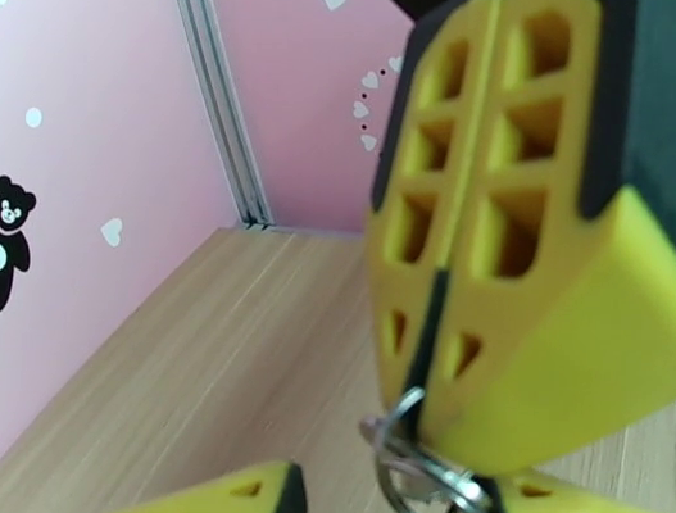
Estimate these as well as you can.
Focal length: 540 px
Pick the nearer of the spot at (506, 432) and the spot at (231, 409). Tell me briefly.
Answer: The spot at (506, 432) is closest.
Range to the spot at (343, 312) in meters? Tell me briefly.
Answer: Roughly 0.590 m from the viewpoint.
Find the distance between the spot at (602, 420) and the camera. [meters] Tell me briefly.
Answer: About 0.060 m.
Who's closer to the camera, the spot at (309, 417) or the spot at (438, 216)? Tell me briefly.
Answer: The spot at (438, 216) is closer.
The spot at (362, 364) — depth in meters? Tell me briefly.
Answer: That's 0.517 m.
